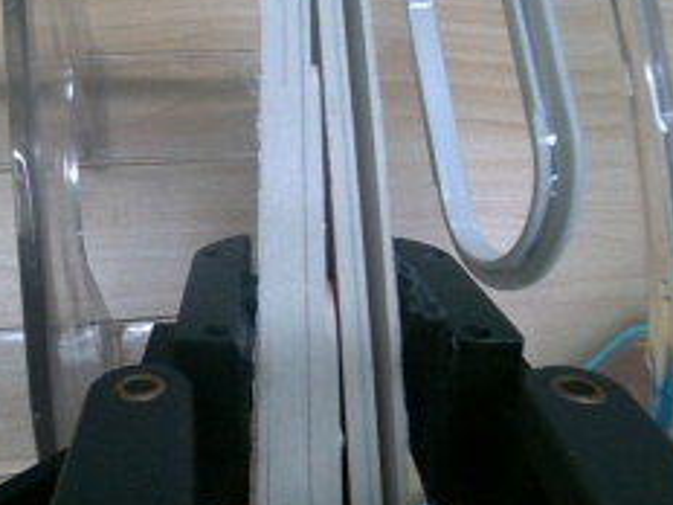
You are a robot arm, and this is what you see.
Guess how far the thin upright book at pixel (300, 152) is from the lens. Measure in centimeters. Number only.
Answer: 9.3
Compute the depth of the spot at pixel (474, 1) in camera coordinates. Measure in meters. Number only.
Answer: 0.268
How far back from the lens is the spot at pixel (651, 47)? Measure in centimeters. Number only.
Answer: 8.8
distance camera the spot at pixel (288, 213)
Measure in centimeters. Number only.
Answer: 8.9
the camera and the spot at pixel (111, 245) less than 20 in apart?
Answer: Yes.
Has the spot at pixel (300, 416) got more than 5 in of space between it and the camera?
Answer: No.
